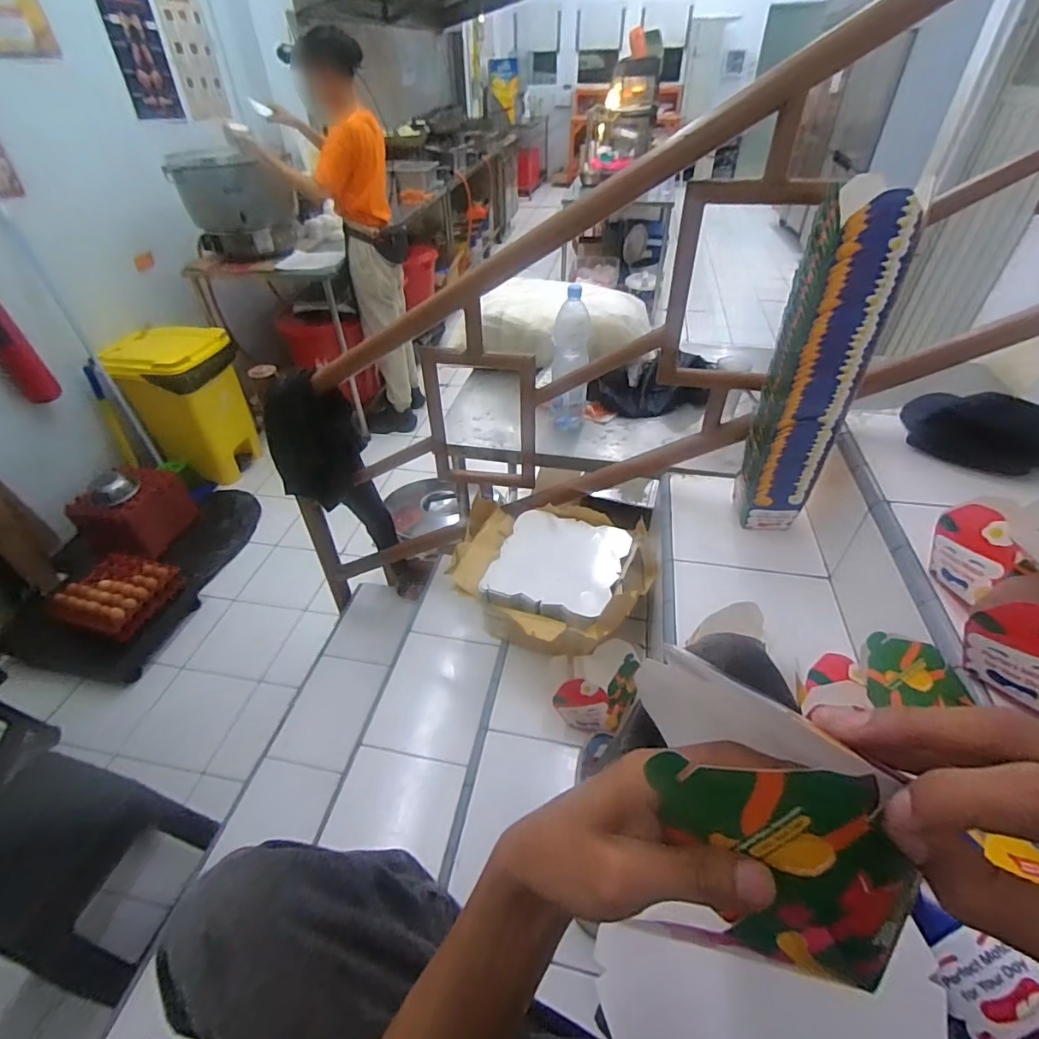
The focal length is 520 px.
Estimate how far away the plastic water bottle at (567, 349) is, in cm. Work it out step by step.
Edges: (574, 282), (565, 432)
True span ~ 36.0 cm
Span in the image = sqrt((574 - 565)**2 + (432 - 282)**2) = 150 px
Distance = focal length * true span / span in the image = 520 * 36.0 / 150 = 124.8 cm
